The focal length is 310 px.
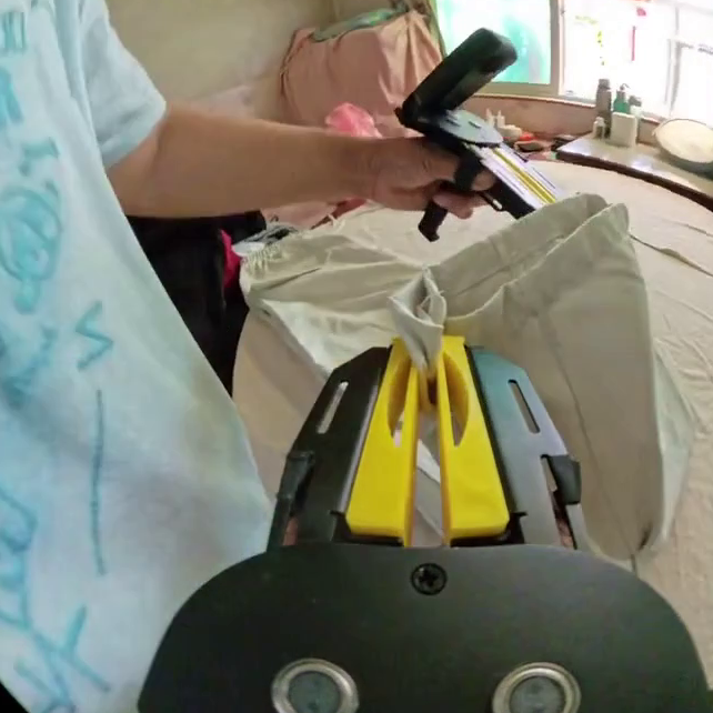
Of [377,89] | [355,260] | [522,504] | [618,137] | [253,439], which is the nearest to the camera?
[522,504]

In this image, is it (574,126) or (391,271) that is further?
(574,126)

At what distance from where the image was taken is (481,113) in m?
1.308

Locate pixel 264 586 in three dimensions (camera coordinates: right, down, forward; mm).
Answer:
(-19, 42, 48)

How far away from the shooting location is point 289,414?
0.375 meters

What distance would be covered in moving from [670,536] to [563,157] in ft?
3.667

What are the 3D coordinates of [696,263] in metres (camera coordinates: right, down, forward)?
(0.647, -0.179, 0.339)

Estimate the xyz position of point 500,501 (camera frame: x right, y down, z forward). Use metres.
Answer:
(0.030, 0.032, 0.059)

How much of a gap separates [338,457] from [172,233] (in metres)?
0.563

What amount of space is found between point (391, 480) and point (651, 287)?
562mm

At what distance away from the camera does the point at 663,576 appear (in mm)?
142

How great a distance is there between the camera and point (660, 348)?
0.922 feet

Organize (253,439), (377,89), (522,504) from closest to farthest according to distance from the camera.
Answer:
(522,504)
(253,439)
(377,89)

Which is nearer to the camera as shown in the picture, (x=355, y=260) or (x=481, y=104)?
(x=355, y=260)

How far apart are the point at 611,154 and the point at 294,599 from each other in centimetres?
131.4

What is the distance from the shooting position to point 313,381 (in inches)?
15.52

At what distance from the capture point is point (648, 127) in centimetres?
72.0

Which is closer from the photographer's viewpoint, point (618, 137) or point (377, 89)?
point (618, 137)

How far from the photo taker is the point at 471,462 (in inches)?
2.70

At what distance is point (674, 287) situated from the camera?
33.0cm

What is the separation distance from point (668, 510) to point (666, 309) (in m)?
0.324

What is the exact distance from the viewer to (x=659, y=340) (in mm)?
288

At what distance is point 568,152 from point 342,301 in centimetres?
96.1
